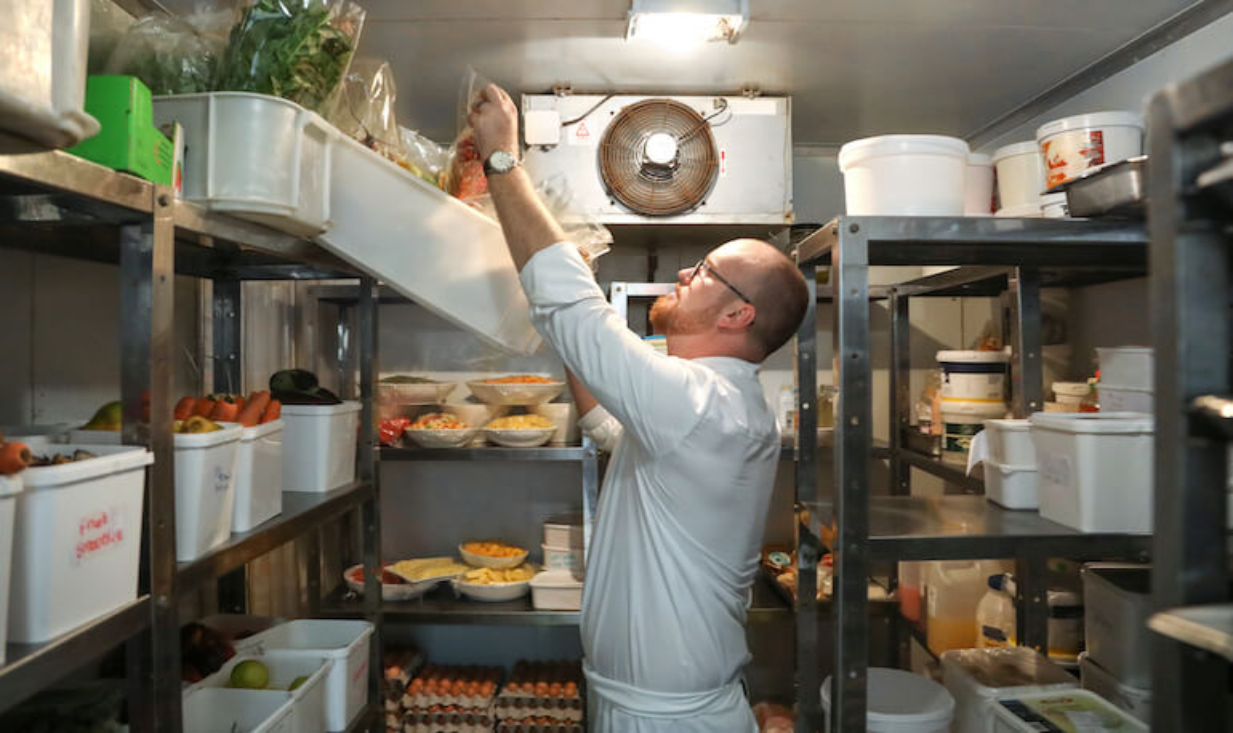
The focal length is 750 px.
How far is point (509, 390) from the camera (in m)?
2.809
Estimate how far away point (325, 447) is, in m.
1.843
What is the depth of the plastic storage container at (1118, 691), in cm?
178.4
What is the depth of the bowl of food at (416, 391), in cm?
284.8
